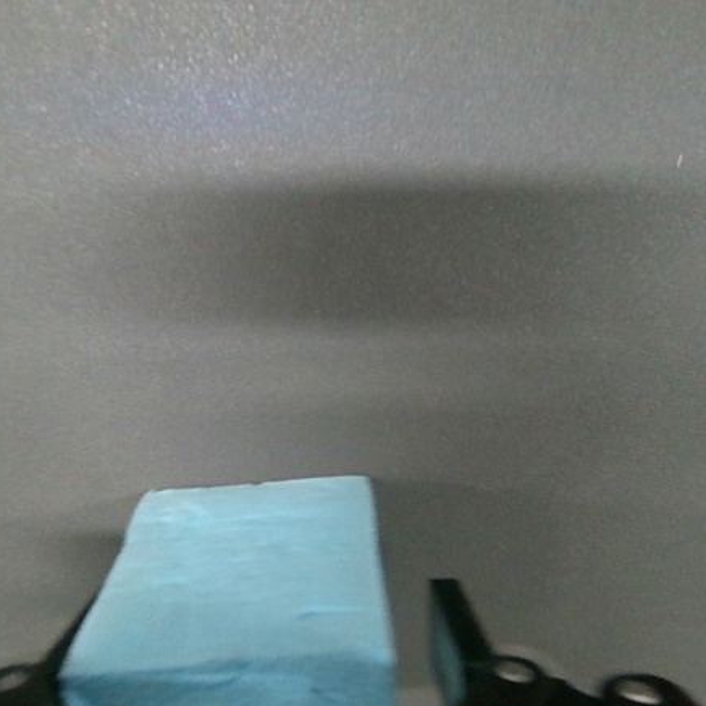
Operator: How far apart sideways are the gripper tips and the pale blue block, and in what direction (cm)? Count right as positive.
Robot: -0.5
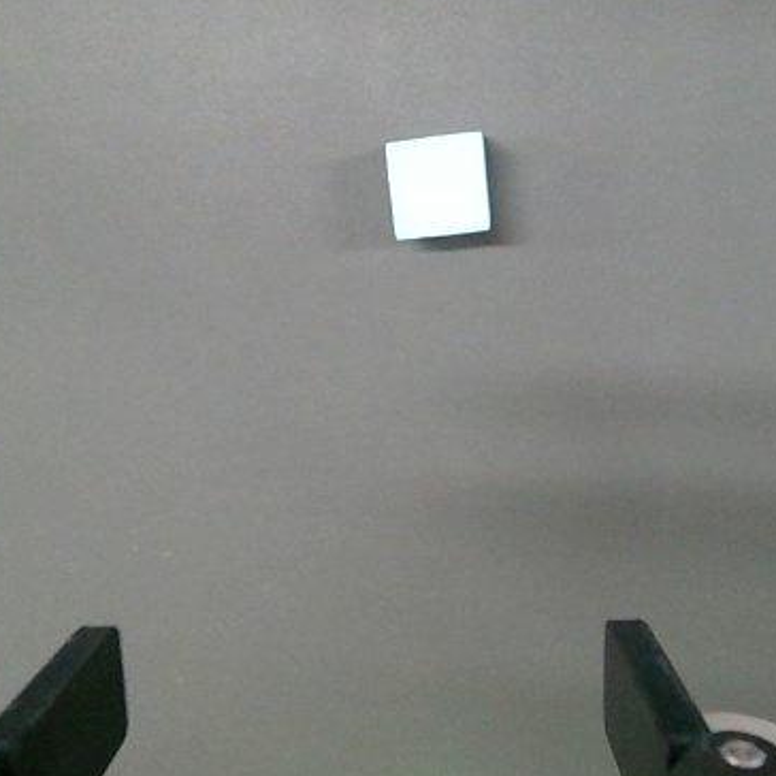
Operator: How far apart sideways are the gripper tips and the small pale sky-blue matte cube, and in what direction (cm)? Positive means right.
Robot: +2.2
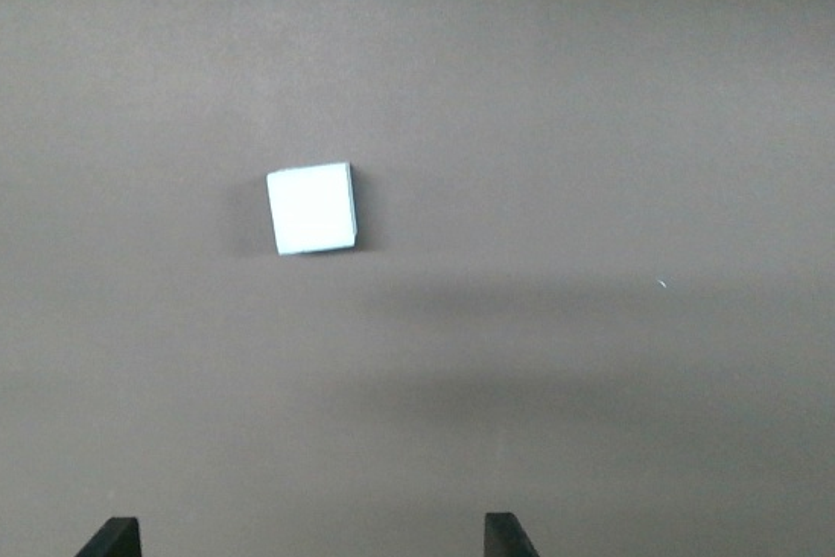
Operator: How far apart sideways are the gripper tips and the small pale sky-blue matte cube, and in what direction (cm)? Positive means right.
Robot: -2.2
